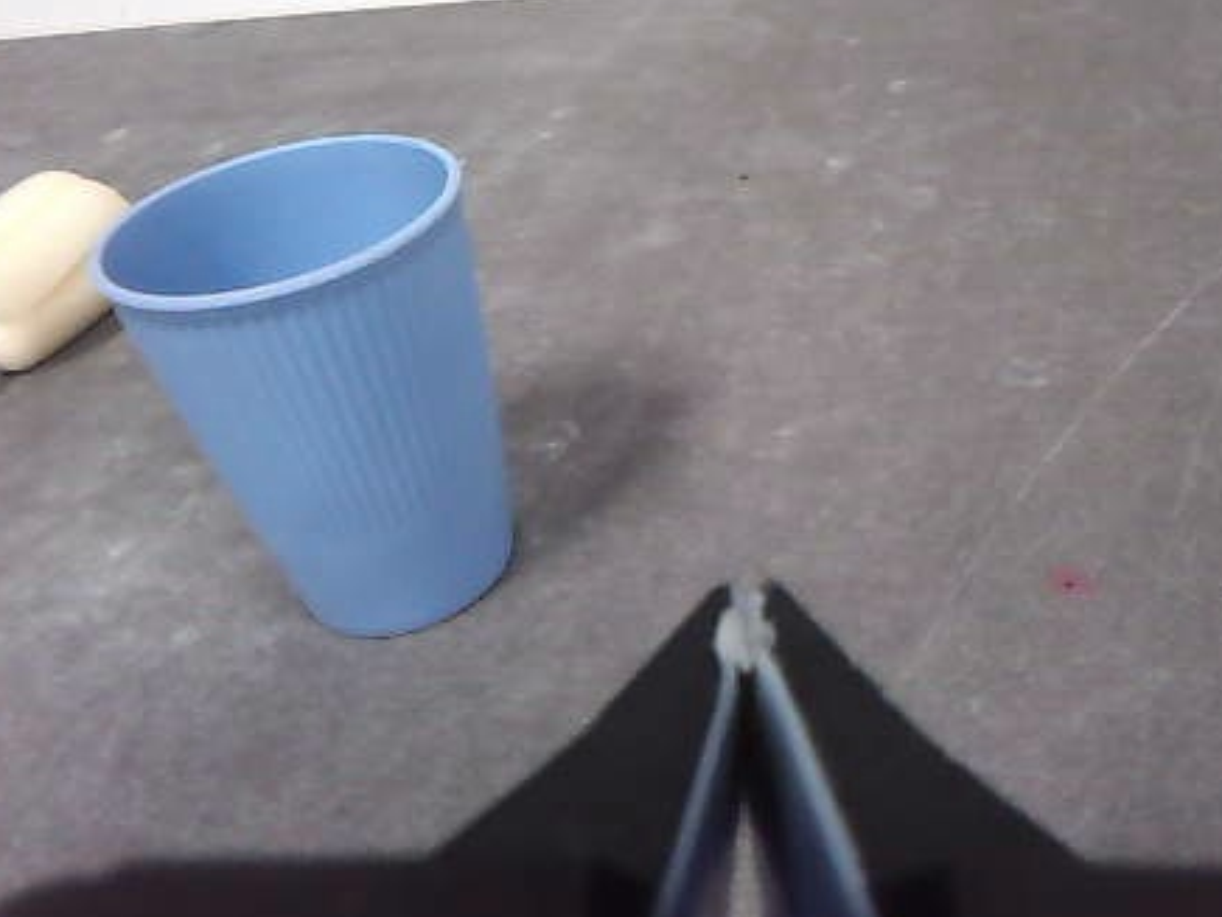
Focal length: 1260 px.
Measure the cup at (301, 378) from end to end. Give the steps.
True size ≈ 11.9 cm
Edge pixels: (265, 152), (341, 629)
Size in the image = √((341 − 265)² + (629 − 152)²) = 483 px
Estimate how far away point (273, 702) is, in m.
0.308
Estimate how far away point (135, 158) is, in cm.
64.7
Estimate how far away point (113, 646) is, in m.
0.334
